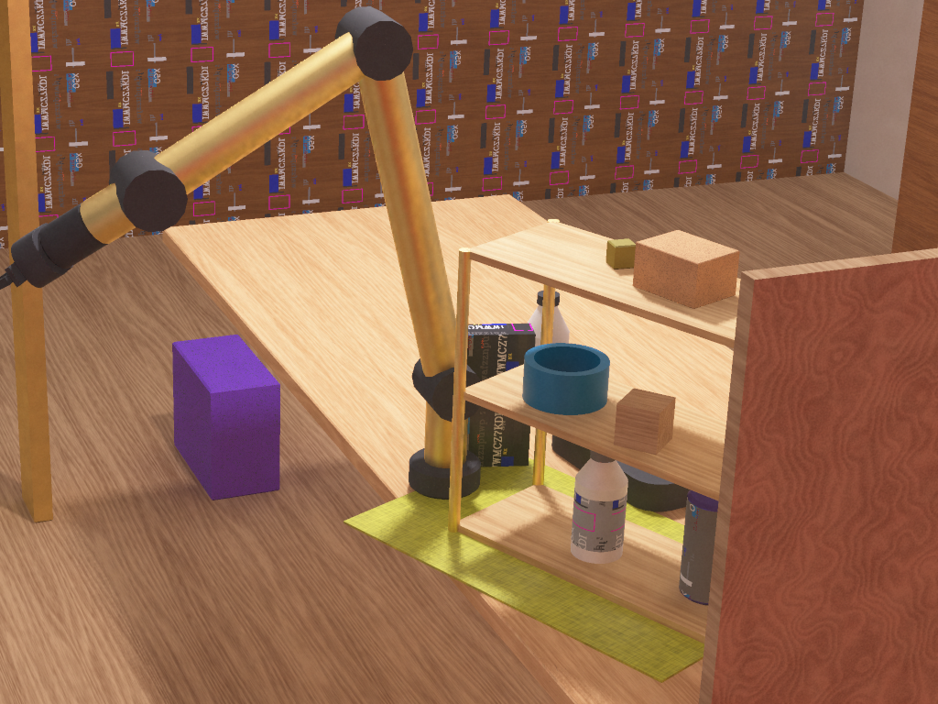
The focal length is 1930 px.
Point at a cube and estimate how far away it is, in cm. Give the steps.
Pixel: (644, 421)
Edges: (637, 450), (650, 391)
Size in the image = sqrt((650 - 637)^2 + (450 - 391)^2) = 60 px
True size: about 6.7 cm
Depth = focal length * true size / size in the image = 1930 * 6.7 / 60 = 215.5 cm
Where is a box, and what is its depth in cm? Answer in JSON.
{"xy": [685, 269], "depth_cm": 200.5}
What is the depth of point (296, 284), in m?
3.042
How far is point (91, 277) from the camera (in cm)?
494.3
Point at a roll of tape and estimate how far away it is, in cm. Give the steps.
Pixel: (565, 379)
Edges: (523, 376), (607, 381)
Size in the image = sqrt((607 - 523)^2 + (381 - 376)^2) = 84 px
True size: about 9.5 cm
Depth = focal length * true size / size in the image = 1930 * 9.5 / 84 = 218.3 cm
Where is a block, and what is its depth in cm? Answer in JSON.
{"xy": [620, 254], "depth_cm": 210.8}
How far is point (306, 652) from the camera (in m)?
3.299
